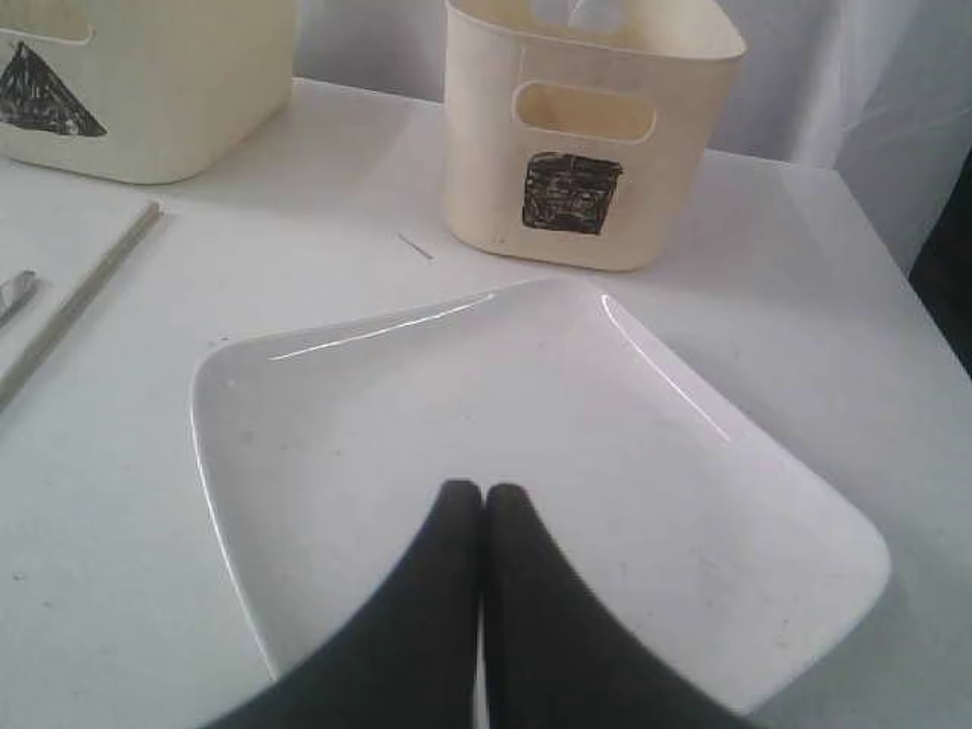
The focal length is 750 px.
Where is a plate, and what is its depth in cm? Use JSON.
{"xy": [530, 394], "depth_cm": 38.1}
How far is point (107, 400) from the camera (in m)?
0.348
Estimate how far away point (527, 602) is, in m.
0.081
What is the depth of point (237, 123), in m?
0.555
